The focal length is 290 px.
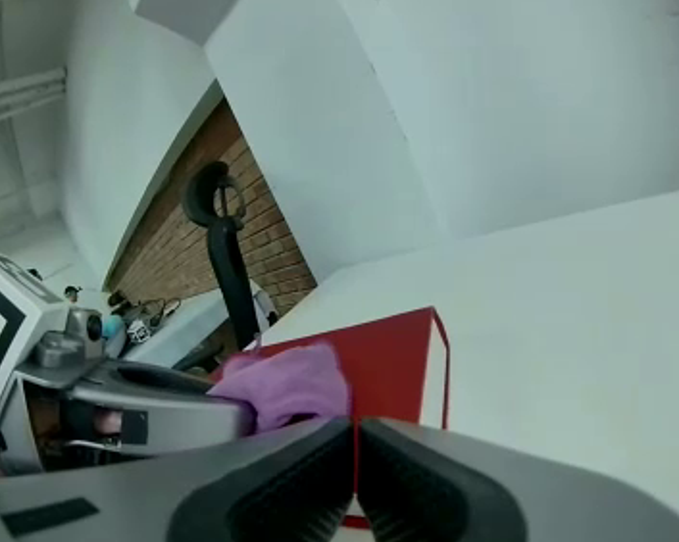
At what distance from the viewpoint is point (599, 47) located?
33.3 centimetres

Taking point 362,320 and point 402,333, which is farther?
point 362,320

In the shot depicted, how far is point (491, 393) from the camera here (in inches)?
7.81

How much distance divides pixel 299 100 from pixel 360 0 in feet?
0.820

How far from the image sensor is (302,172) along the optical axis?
0.653 metres

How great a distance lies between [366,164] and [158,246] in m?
1.893

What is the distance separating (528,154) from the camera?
1.675 feet

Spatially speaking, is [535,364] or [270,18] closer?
[535,364]

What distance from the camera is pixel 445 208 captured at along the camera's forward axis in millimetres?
549

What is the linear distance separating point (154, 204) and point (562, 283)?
199.6cm

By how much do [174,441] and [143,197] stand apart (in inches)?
65.75

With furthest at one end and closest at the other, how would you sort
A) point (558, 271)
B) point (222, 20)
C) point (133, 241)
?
point (133, 241) → point (222, 20) → point (558, 271)

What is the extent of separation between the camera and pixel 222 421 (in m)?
0.152

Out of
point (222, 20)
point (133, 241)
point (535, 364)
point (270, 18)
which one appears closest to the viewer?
point (535, 364)

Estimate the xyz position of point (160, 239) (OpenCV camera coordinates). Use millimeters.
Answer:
(-1213, -212, 1816)

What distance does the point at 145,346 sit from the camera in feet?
3.576

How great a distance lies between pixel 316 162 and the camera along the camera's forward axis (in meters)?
0.619

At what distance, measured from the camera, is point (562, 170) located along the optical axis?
1.584ft

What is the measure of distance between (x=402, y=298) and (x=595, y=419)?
0.298 m

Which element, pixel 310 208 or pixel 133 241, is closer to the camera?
pixel 310 208

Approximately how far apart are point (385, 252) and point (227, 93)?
0.580 meters

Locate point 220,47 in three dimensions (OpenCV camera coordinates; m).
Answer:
(-0.310, -0.563, 0.605)

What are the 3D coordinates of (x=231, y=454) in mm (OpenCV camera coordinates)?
(-33, 55, 77)
